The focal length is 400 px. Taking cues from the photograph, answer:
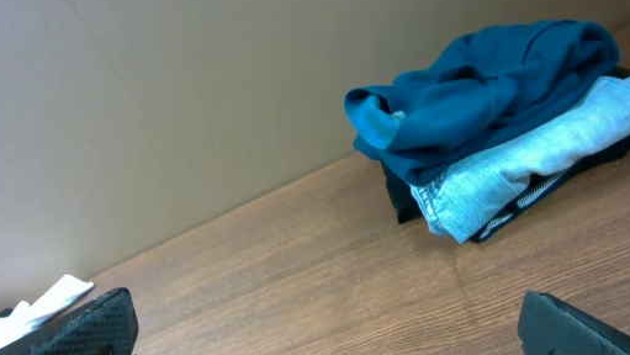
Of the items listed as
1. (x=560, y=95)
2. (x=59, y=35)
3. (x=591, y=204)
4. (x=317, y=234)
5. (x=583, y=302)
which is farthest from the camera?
(x=59, y=35)

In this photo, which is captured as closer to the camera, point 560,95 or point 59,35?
point 560,95

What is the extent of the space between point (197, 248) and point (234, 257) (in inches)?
4.09

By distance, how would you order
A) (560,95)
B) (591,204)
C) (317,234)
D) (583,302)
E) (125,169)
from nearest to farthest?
(583,302) < (591,204) < (560,95) < (317,234) < (125,169)

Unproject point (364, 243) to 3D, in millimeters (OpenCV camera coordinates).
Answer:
(53, 70, 427)

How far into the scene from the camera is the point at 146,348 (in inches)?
18.28

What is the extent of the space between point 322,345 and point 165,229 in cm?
43.4

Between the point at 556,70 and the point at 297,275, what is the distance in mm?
323

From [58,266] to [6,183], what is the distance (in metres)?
0.17

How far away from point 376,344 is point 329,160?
0.36m

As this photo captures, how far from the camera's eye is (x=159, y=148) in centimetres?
61.1

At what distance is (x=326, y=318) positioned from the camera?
36.4 cm

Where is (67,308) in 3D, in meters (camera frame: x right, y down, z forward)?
(-0.390, 0.207, 0.656)

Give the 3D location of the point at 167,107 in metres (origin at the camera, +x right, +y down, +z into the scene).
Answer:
(-0.211, -0.100, 0.580)

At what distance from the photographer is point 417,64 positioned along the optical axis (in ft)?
1.86

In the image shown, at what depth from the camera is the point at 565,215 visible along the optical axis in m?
0.32

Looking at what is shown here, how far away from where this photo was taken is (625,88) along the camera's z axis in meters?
0.33

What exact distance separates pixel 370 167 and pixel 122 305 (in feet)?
1.62

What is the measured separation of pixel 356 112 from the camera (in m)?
0.42

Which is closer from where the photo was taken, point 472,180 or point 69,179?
point 472,180

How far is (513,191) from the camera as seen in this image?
0.33m

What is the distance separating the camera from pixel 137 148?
23.98 inches

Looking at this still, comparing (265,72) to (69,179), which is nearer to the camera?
(265,72)
